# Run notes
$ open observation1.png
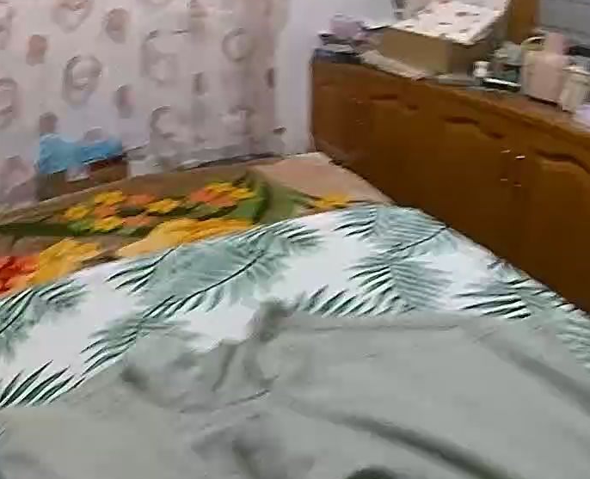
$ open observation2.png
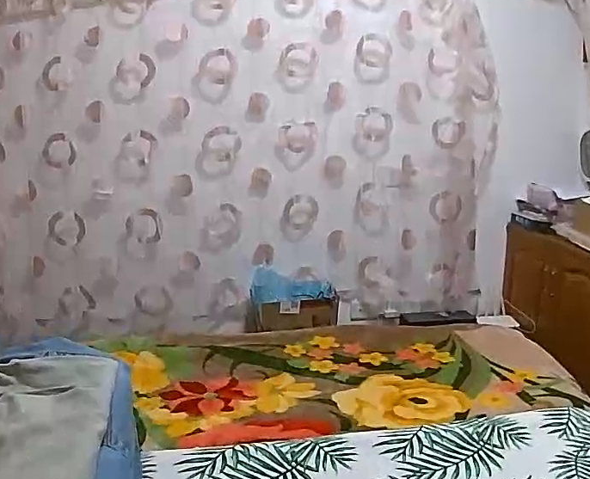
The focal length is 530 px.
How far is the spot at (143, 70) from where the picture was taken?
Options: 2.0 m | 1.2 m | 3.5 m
2.0 m
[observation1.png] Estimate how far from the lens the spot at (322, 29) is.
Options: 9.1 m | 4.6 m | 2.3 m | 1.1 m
2.3 m
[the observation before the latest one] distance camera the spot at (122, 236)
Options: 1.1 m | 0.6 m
1.1 m
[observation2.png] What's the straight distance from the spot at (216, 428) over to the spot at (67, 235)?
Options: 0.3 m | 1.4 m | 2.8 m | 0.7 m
1.4 m
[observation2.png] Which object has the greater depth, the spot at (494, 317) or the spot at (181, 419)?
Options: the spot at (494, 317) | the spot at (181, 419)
the spot at (494, 317)
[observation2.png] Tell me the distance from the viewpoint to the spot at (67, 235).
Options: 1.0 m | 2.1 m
2.1 m
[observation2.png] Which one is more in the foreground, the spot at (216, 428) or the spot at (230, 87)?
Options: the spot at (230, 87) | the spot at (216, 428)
the spot at (216, 428)
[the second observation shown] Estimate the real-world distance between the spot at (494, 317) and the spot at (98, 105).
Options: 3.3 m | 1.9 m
1.9 m
